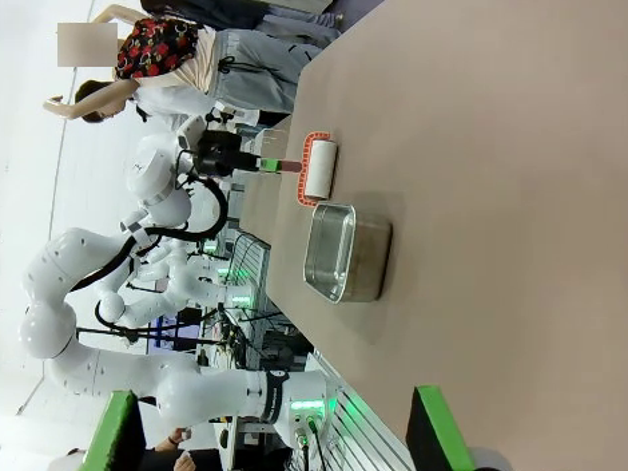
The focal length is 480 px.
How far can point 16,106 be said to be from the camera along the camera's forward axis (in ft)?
12.66

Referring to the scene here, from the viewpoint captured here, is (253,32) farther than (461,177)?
Yes

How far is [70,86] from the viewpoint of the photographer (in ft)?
13.14

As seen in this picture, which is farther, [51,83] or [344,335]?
[51,83]

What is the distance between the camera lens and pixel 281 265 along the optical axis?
1134 millimetres

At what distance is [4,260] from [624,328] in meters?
4.86

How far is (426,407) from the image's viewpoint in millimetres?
119

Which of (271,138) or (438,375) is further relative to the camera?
(271,138)

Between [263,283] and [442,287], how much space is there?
1.73 meters

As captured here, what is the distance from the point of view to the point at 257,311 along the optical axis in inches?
84.07

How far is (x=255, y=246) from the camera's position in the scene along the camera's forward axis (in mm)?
2441

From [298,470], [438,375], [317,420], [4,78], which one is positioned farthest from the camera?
[4,78]

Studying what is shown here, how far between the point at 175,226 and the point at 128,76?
1029mm

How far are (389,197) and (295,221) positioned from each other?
440mm

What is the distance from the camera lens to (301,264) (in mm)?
977

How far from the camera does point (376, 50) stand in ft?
2.46

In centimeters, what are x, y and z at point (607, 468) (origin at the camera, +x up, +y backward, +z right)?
(-14.5, -24.8, 19.3)

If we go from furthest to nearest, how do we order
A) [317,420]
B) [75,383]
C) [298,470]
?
[298,470], [317,420], [75,383]

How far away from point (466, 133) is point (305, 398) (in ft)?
2.52

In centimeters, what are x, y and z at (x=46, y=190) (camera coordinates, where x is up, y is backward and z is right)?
(45.6, -403.9, -248.0)

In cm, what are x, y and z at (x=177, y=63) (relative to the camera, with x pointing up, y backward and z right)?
(65.8, -171.6, -50.8)

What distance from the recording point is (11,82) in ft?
12.50

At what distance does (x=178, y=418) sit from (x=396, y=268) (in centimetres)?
65.7
